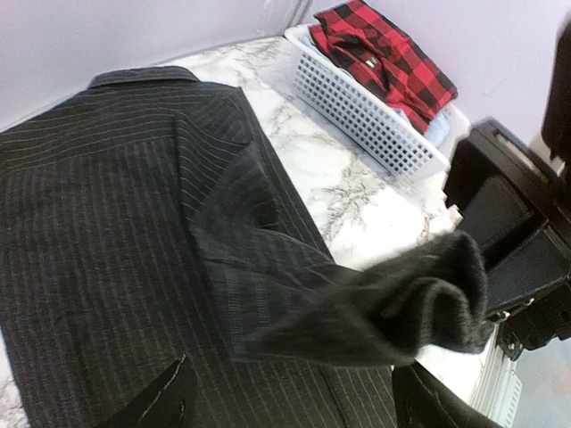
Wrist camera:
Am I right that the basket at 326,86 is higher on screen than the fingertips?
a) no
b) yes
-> b
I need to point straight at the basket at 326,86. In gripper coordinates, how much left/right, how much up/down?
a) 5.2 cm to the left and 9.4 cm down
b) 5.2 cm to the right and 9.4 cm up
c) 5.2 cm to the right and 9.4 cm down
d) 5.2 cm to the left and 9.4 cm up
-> b
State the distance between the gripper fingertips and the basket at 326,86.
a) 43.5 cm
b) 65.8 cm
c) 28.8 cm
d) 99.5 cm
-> a
